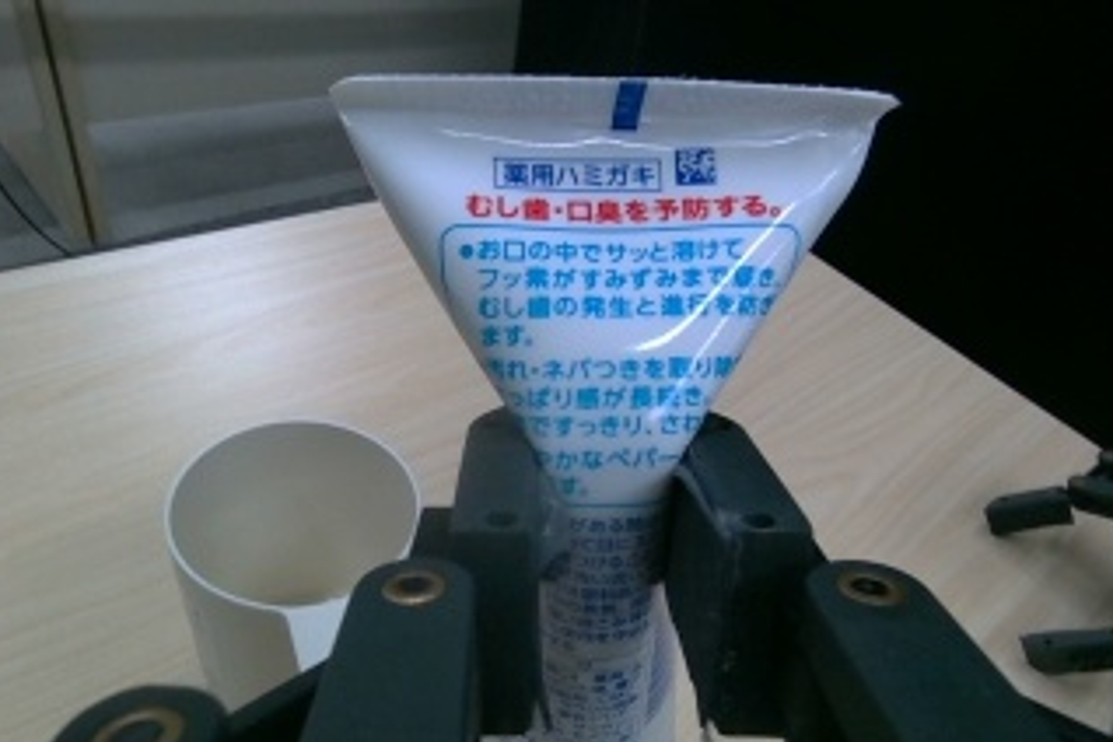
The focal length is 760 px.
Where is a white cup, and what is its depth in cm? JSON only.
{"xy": [295, 498], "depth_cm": 27.4}
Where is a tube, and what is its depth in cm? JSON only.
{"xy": [614, 204], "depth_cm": 8.6}
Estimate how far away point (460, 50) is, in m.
1.676
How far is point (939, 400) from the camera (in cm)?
51.2
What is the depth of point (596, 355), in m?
0.088
